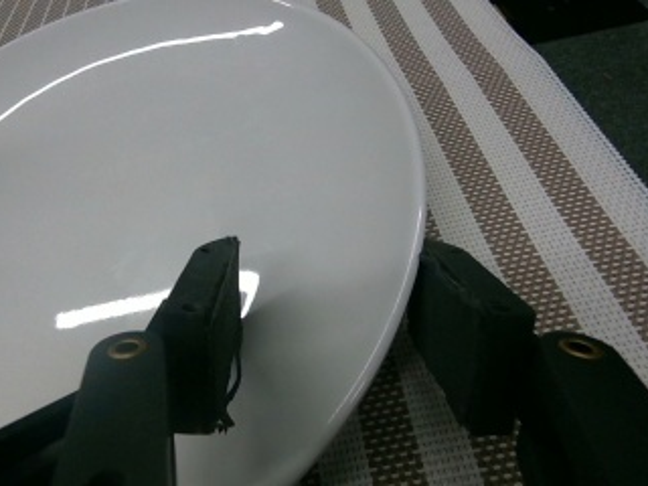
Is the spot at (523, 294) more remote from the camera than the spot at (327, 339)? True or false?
true
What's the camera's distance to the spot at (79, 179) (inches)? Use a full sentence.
The range from the camera to the spot at (79, 179) is 6.2 inches.
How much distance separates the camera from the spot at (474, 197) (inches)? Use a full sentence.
From the viewpoint of this photo, the spot at (474, 197) is 5.4 inches away.
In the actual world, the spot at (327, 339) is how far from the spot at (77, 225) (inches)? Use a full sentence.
A straight line from the spot at (327, 339) to the spot at (77, 225) would be 3.9 inches long.
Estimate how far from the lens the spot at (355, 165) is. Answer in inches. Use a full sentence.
The camera is separated from the spot at (355, 165) by 4.6 inches.
